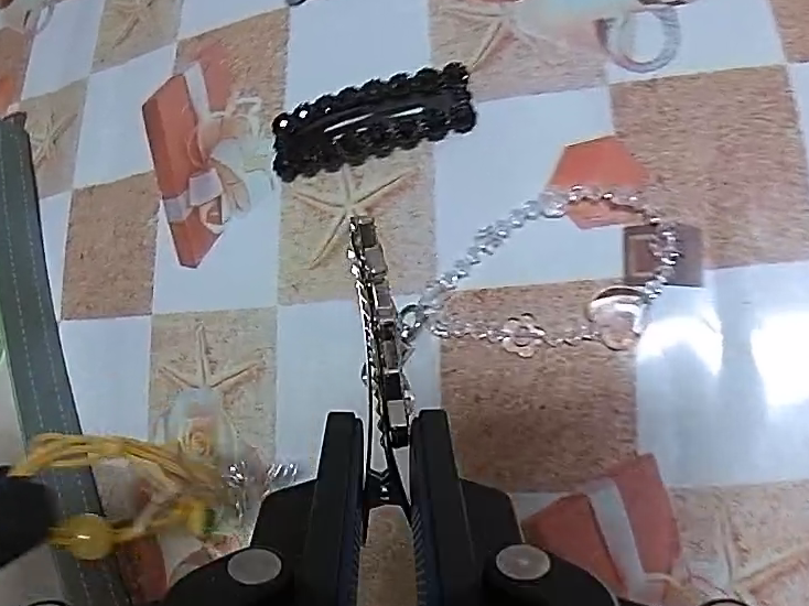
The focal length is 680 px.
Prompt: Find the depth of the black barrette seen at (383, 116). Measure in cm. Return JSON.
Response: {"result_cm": 24.7}

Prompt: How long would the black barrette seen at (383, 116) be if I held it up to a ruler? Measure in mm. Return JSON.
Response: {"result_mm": 79}

